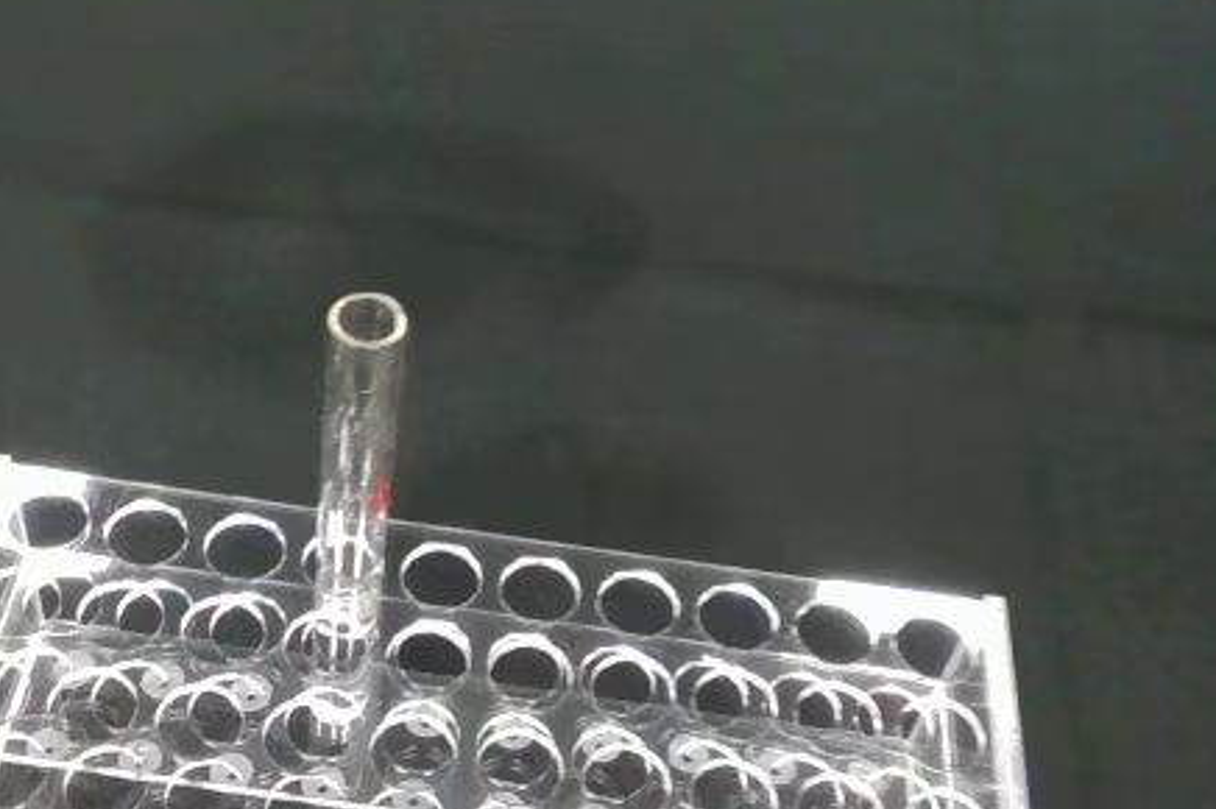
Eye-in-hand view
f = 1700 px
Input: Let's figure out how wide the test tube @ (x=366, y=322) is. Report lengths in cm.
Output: 1.6 cm.
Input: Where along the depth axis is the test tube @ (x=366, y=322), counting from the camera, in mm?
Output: 353 mm.
